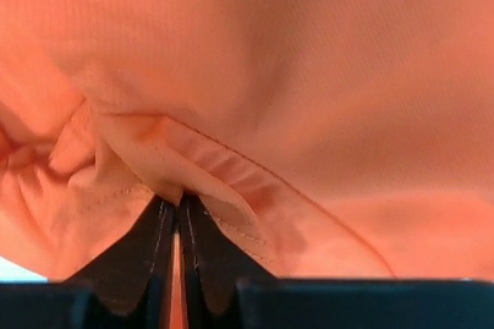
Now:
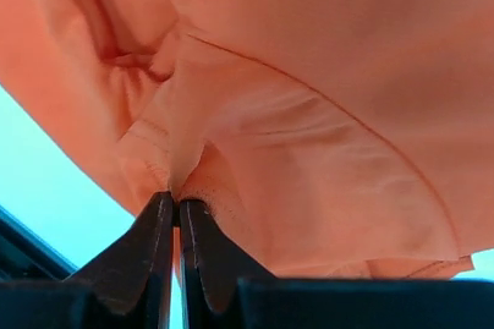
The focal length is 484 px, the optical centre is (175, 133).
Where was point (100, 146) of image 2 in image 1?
[9, 231]
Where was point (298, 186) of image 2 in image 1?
hidden
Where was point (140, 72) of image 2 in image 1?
[37, 171]
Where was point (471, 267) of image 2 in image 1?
hidden
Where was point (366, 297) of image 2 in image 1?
on the gripper
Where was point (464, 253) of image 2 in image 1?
hidden
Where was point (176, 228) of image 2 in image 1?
on the gripper
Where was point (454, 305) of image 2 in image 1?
on the gripper
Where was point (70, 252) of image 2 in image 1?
out of view
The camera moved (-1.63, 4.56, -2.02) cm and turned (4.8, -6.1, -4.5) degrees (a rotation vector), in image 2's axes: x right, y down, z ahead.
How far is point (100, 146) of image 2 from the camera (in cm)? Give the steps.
In image 1: (9, 231)
Lens distortion: small
Corrected for the turn = (9, 231) rotated by (-4.8, 6.1, 4.5) degrees = (54, 259)
Parallax in y = 259 - 146 = 113 px
Pixels from centre = 259 - 133 = 126 px
Depth = (focal length * move down - pixels from centre * move ahead) / parallax = (484 * 4.56 - 126 * (-2.02)) / 113 = (2207.04 - (-254.52)) / 113 = 2461.56 / 113 = 21.8 cm
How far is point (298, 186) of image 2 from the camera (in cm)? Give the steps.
In image 1: hidden, so can't triangulate
Estimated depth ≈ 21.2 cm
